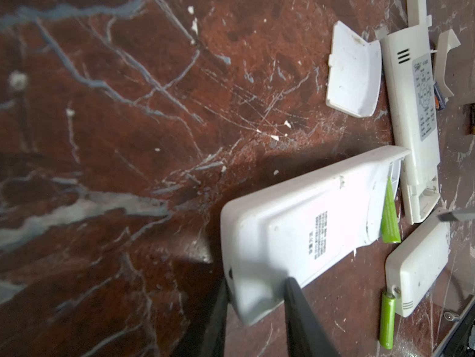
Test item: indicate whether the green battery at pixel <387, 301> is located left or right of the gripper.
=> right
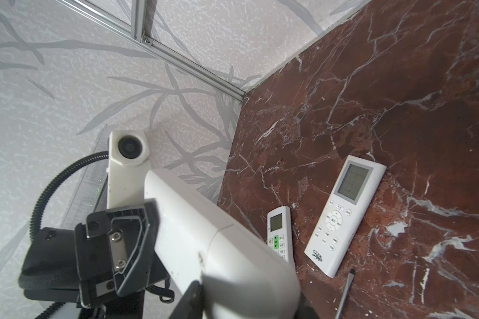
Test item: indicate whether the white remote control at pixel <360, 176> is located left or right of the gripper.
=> right
